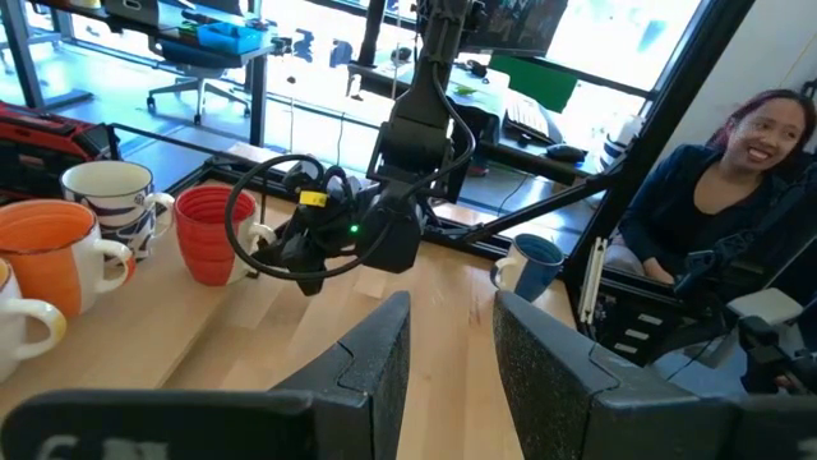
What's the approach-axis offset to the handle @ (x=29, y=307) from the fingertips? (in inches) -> 7.7 inches in the pointing direction.
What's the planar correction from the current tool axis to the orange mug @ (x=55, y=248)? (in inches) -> The gripper should go 13.0 inches left and 3.2 inches down.
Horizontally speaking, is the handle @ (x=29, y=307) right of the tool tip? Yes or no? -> No
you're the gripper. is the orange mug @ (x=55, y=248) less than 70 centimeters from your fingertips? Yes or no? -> Yes
